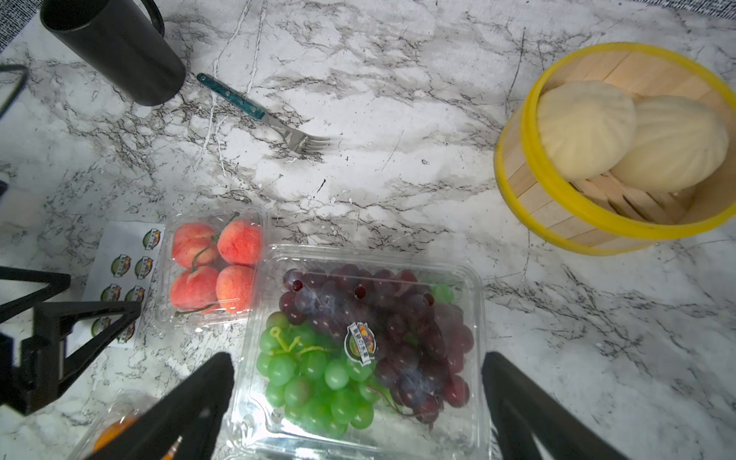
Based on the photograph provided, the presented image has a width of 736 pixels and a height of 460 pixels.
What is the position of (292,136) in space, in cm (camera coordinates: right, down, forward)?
(-8.0, -9.8, 31.1)

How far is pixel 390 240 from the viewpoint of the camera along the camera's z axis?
10.47 inches

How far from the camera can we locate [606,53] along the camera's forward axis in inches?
9.15

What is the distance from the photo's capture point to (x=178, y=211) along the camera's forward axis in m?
0.297

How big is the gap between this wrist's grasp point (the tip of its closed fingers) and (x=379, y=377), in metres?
0.090

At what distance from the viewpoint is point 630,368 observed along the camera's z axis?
0.217 metres

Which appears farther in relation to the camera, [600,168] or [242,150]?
[242,150]

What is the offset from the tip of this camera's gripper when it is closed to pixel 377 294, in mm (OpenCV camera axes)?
(13, -2, 94)

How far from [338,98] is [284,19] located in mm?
158

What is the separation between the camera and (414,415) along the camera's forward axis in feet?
0.544

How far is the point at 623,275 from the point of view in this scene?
0.237m

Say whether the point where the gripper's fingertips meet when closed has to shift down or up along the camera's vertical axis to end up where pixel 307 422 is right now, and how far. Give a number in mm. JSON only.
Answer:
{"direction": "down", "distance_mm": 75}

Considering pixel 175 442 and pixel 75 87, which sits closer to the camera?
pixel 175 442

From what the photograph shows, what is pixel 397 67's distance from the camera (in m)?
0.326

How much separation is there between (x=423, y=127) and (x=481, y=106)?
7.1cm

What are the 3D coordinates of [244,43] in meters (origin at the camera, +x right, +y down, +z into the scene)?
(-0.160, -0.236, 0.362)

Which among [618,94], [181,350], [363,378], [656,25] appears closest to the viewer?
[363,378]

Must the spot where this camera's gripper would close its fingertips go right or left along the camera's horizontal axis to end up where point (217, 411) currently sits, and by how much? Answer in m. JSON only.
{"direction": "left", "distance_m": 0.048}

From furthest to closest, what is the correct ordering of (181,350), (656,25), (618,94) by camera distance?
(656,25)
(181,350)
(618,94)

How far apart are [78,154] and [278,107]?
10.57 inches

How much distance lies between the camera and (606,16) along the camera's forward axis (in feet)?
1.041

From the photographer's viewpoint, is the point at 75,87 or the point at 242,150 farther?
the point at 75,87

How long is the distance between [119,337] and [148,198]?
0.143 metres

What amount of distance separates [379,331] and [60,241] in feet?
1.265

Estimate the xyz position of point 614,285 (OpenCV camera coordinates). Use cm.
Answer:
(23.4, 5.3, 23.5)

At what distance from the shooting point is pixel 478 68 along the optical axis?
0.315 metres

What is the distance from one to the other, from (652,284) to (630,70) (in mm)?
185
